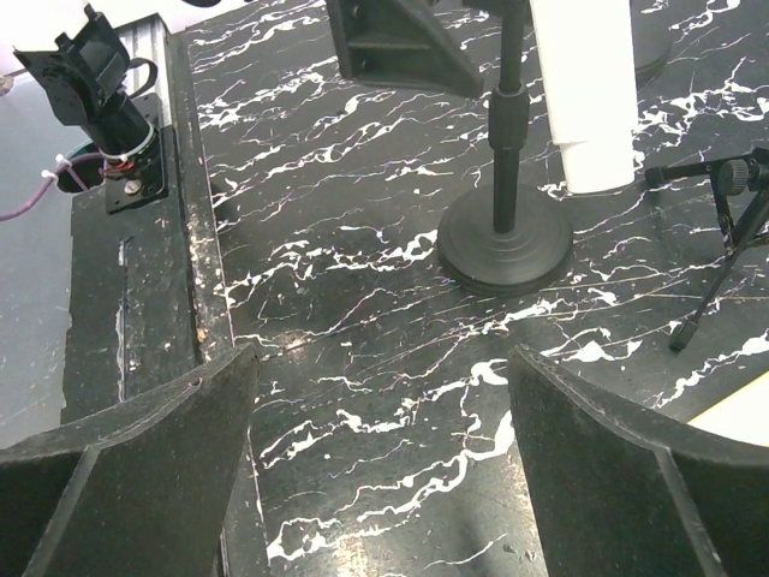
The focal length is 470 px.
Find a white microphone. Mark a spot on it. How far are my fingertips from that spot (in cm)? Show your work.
Where the fingertips would meet: at (380, 356), depth ≈ 14.9 cm
White microphone: at (585, 35), depth ≈ 16.1 cm
Ahead = object depth - fingertip depth = 16.1 - 14.9 = 1.2 cm
Right of the fingertips ≈ 7.1 cm
Down from the fingertips ≈ -10.9 cm
Total distance = √(ahead² + right² + down²) = √(1.2² + 7.1² + (-10.9)²) = 13.1 cm
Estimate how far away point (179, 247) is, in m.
0.469
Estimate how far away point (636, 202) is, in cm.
39.1
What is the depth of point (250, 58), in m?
0.621
